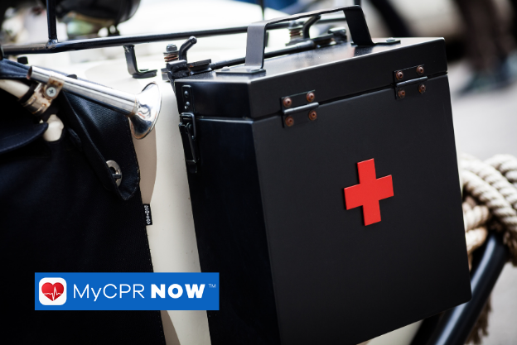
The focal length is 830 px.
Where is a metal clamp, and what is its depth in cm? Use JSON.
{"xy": [189, 141], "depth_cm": 116.1}
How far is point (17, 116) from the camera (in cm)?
110.2
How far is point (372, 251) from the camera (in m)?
1.179
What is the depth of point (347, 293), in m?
1.165
